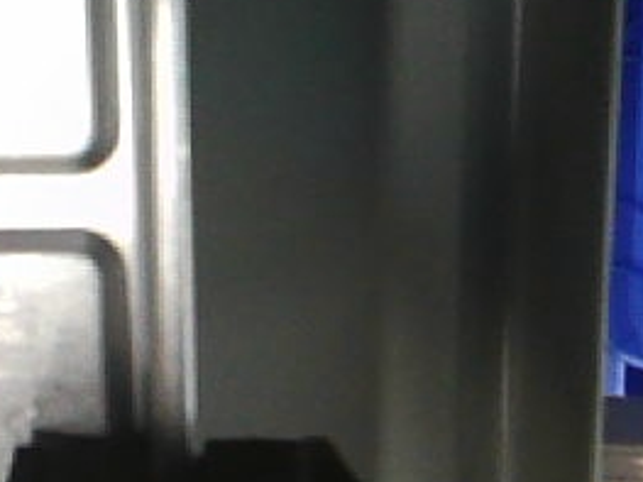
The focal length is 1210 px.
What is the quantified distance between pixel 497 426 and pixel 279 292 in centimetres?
5.2

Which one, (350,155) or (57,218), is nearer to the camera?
(57,218)

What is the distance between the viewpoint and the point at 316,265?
0.24m

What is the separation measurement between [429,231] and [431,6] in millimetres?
45

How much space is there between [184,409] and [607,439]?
16.9 cm

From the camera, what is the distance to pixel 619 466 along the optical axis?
27.3 centimetres

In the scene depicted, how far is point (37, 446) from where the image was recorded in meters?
0.11

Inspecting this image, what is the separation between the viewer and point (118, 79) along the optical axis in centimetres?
11.9

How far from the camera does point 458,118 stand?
0.24 metres

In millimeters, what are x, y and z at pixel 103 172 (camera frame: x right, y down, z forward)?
(-22, -7, 120)

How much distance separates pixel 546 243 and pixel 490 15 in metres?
0.04

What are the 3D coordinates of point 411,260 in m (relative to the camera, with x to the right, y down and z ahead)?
(0.018, 0.004, 0.248)

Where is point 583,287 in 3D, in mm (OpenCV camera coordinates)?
(48, 9, 236)

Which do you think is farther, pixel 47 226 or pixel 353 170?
pixel 353 170

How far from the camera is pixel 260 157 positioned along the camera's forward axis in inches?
9.29

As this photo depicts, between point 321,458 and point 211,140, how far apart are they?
13.1 centimetres

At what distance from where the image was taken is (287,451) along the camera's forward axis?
0.11m

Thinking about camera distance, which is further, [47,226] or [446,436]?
[446,436]

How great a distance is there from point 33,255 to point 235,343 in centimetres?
12.2

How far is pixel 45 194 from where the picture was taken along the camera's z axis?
121 millimetres

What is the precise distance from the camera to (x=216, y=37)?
22.8 centimetres
